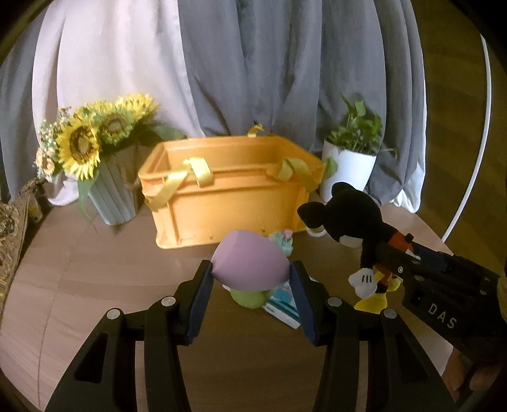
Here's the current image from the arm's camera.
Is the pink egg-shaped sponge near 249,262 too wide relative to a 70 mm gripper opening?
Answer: No
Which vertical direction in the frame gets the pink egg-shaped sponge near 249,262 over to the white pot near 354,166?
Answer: Up
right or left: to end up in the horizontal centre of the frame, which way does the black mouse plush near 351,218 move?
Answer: Left
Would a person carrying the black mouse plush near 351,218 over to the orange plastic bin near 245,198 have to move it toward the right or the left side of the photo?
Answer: Left
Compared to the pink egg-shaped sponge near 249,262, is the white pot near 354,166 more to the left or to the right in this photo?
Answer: Right
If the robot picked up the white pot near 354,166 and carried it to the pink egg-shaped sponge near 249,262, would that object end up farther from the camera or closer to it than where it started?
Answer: Closer
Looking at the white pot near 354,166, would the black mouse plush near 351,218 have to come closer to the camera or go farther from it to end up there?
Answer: Farther
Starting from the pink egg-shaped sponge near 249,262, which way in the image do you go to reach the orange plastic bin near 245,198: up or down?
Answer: Up
